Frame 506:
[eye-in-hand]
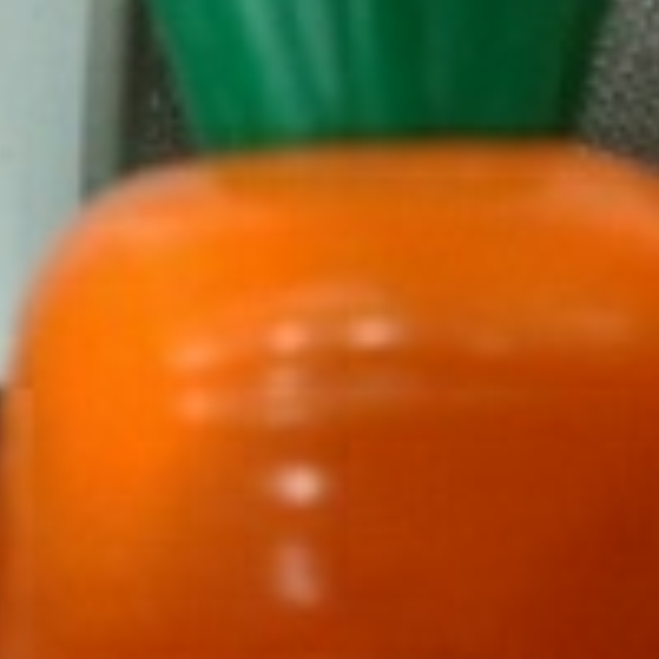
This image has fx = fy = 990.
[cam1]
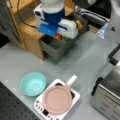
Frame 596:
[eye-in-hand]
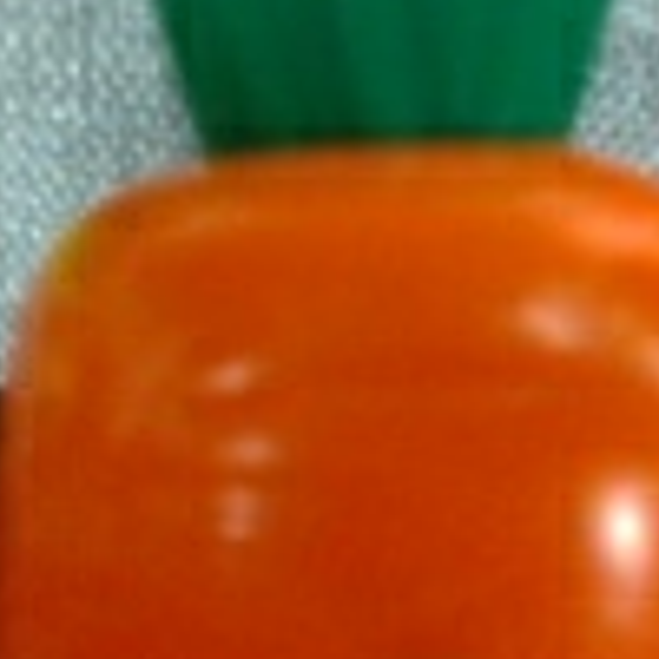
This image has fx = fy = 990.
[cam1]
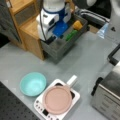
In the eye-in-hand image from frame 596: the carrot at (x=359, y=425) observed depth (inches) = 1.6
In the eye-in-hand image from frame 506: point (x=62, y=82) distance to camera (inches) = 9.6
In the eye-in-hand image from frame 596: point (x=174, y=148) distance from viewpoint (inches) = 4.7
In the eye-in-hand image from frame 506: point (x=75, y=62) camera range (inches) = 9.5
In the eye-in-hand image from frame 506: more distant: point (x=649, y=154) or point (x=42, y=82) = point (x=42, y=82)
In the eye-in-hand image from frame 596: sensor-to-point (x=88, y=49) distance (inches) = 4.6
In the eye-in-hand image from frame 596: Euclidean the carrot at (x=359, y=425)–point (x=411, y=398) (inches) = 0.1
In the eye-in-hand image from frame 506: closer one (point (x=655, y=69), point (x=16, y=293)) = point (x=655, y=69)
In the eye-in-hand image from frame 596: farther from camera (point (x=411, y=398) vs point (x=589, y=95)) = point (x=589, y=95)
